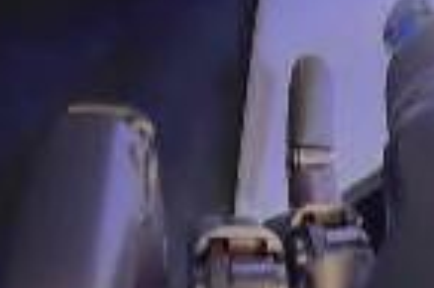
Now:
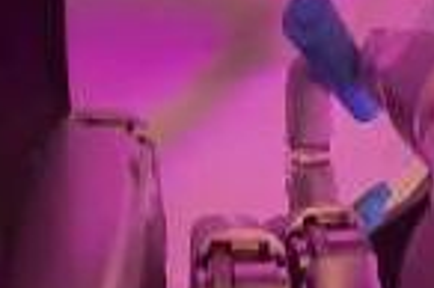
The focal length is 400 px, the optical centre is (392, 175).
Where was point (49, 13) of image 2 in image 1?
out of view
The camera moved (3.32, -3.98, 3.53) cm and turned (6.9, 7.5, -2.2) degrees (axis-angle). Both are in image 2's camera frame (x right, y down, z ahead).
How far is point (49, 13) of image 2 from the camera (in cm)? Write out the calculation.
Same point in image 1: out of view, so can't triangulate
Estimated depth ≈ 6.9 cm
